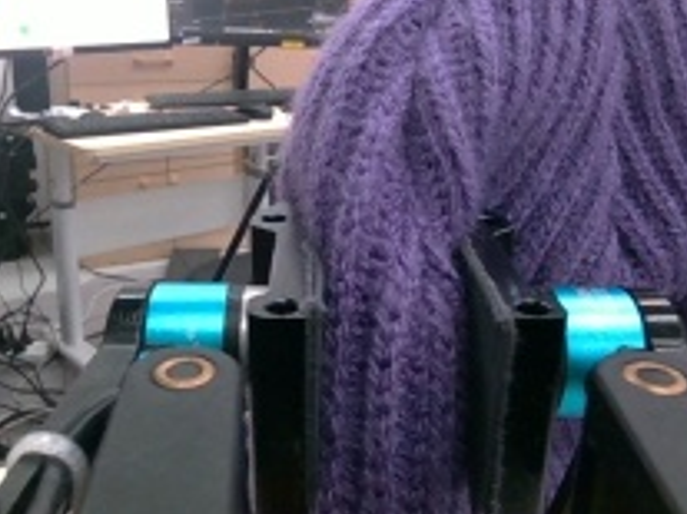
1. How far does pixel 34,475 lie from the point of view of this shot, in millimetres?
The camera is 62 millimetres from pixel 34,475.
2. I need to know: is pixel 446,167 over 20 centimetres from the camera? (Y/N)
N
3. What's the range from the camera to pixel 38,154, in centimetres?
Roughly 246.1 centimetres from the viewpoint.
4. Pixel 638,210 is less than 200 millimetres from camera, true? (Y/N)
Y
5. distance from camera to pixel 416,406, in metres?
Looks like 0.085 metres.
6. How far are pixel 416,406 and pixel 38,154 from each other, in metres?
They're about 2.640 metres apart.
